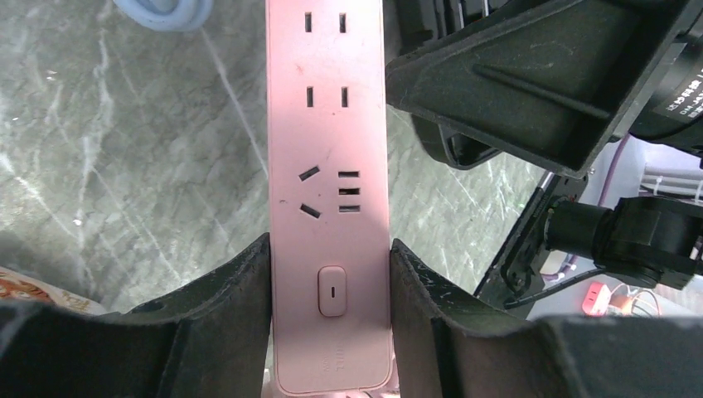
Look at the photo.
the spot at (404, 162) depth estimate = 29.5 centimeters
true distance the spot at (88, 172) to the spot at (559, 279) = 54.3 centimeters
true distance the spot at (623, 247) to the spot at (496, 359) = 39.4 centimeters
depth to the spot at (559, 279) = 49.6 centimeters
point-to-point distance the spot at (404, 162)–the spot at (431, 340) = 23.3 centimeters
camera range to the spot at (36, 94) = 15.7 centimeters
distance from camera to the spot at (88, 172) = 17.3 centimeters
